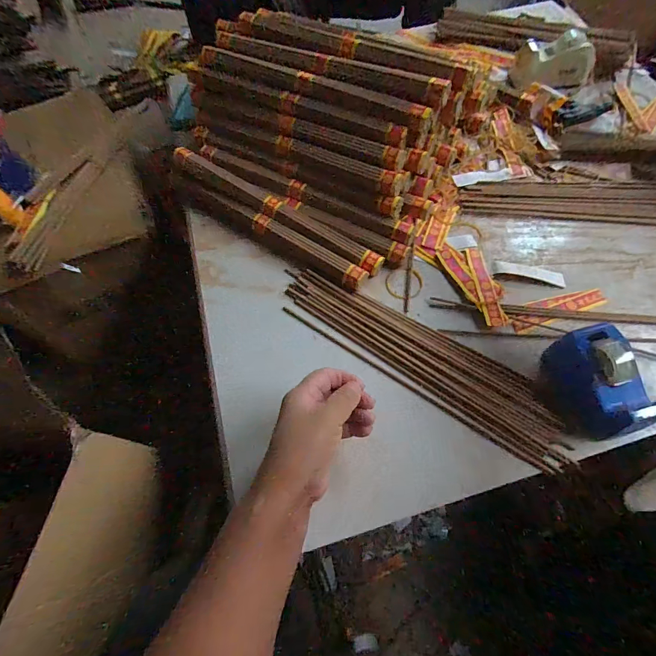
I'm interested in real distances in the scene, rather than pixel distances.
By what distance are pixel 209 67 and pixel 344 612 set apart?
2.848 feet

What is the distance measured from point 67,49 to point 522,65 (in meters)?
1.550

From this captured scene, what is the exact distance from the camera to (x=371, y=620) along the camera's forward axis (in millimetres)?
640

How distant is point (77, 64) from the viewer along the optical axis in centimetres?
136.0

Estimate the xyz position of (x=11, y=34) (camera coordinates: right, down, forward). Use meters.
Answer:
(-0.997, -0.923, 1.163)

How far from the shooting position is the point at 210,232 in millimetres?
492

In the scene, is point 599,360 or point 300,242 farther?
point 300,242

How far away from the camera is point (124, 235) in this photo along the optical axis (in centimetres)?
58.6

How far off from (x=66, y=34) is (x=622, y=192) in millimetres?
1837

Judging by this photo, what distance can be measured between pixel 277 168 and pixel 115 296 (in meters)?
0.325

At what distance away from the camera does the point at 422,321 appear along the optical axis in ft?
1.375

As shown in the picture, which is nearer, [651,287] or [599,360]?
[599,360]

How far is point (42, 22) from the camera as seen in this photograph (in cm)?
124.3

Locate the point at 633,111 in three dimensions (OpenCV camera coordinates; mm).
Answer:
(469, -333, 567)

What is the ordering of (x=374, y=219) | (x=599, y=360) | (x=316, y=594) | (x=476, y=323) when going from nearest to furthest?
1. (x=599, y=360)
2. (x=476, y=323)
3. (x=374, y=219)
4. (x=316, y=594)

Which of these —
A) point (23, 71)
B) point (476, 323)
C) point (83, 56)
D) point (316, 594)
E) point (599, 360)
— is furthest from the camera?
point (83, 56)

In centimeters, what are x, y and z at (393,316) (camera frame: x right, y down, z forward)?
(7.5, -1.3, 42.3)

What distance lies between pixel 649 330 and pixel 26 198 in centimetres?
81.9

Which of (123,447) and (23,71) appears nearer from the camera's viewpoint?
(123,447)

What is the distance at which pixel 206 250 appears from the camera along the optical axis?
18.96 inches

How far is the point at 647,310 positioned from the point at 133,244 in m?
0.704

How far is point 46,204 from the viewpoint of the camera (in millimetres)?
558

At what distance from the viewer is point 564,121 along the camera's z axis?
53.7cm
